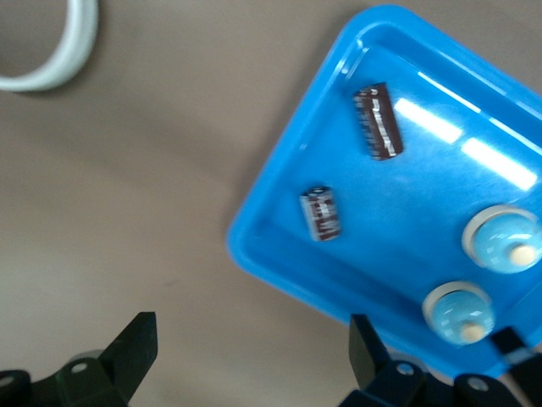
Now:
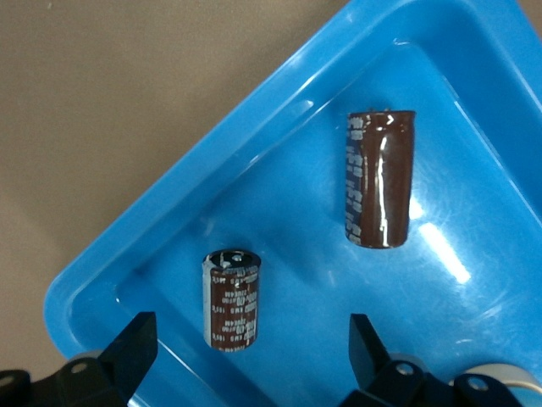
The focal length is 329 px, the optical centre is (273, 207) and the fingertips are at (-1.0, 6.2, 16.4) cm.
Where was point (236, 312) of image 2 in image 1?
[325, 217]
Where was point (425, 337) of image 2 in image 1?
[442, 203]
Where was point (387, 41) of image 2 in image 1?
[360, 51]
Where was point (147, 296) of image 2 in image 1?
[274, 230]
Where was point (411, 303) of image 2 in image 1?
[425, 186]
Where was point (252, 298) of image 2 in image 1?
[332, 208]
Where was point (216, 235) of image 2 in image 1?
[301, 184]
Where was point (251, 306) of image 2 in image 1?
[333, 212]
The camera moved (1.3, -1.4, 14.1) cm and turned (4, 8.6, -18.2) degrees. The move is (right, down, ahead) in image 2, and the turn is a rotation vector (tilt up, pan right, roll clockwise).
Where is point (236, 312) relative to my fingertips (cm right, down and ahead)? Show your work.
In image 1: (325, 217)
Lens distortion: small
Without the rotation = (325, 217) rotated by (-4, -8.6, 18.2) degrees = (267, 247)
Parallax in y = 247 - 312 = -65 px
Pixels from centre = 247 - 207 = 40 px
Depth = (focal length × move down - pixels from centre × move ahead) / parallax = (329 × (-1.4) - 40 × 14.1) / (-65) = (-460.6 - 564) / (-65) = -1024.6 / (-65) = 15.8 cm
Right of the camera = (x - centre x) × depth / focal length = (236 - 273) × 15.8 / 329 = -1.8 cm
Down from the camera = (y - centre y) × depth / focal length = (312 - 207) × 15.8 / 329 = 5.0 cm
Offset = (right, down, depth) - fingertips = (-1.8, 5.0, 15.8) - (-1.0, 6.2, 16.4) = (-0.8, -1.2, -0.6) cm
Is that point where the fingertips would close? maybe
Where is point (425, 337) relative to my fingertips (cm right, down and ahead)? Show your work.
In image 1: (442, 203)
Lens distortion: small
Without the rotation = (442, 203) rotated by (-4, -8.6, 18.2) degrees = (375, 268)
Parallax in y = 268 - 337 = -69 px
Pixels from centre = 268 - 207 = 61 px
Depth = (focal length × move down - pixels from centre × move ahead) / parallax = (329 × (-1.4) - 61 × 14.1) / (-69) = (-460.6 - 860.1) / (-69) = -1320.7 / (-69) = 19.1 cm
Right of the camera = (x - centre x) × depth / focal length = (425 - 273) × 19.1 / 329 = 8.8 cm
Down from the camera = (y - centre y) × depth / focal length = (337 - 207) × 19.1 / 329 = 7.5 cm
Offset = (right, down, depth) - fingertips = (8.8, 7.5, 19.1) - (-1.0, 6.2, 16.4) = (9.8, 1.3, 2.7) cm
Is that point where the fingertips would close? no
